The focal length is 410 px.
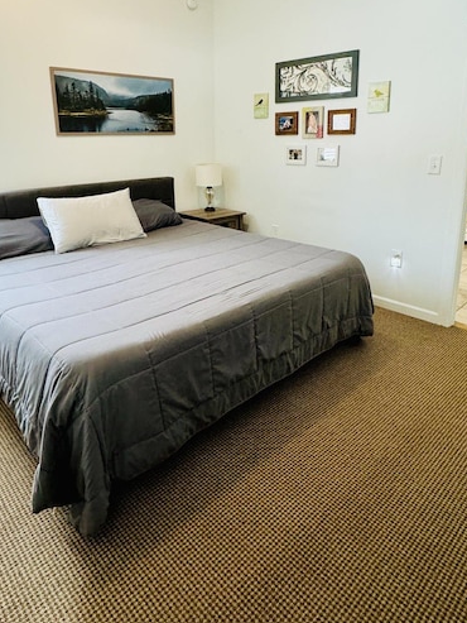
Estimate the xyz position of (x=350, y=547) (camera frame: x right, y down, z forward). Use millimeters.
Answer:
(397, 764, 1551)

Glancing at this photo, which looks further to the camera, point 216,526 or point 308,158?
point 308,158

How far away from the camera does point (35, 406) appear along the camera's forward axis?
1558 mm

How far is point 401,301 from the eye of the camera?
316 cm

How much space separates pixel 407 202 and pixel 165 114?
2289 mm

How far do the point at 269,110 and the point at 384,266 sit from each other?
1.71 m

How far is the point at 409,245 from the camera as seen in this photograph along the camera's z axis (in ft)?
9.68

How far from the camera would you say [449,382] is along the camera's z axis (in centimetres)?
238

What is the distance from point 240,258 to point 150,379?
3.74ft

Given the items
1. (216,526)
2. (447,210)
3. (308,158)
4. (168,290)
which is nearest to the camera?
(216,526)

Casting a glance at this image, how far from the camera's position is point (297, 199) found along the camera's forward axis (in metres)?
3.54

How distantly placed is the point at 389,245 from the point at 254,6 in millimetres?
2425

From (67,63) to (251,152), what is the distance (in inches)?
68.1

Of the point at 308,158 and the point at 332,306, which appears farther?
the point at 308,158

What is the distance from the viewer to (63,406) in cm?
144

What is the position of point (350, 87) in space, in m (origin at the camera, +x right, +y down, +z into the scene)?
(0.88, -1.71, 2.85)

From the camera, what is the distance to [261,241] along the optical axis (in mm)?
2841

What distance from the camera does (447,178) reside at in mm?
2594

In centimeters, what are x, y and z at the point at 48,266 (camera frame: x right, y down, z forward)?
(-108, -30, 242)

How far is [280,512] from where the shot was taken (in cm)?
168

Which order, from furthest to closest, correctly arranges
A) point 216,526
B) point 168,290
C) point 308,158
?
point 308,158 → point 168,290 → point 216,526

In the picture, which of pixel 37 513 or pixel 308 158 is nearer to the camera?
pixel 37 513

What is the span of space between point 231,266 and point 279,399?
2.51 feet
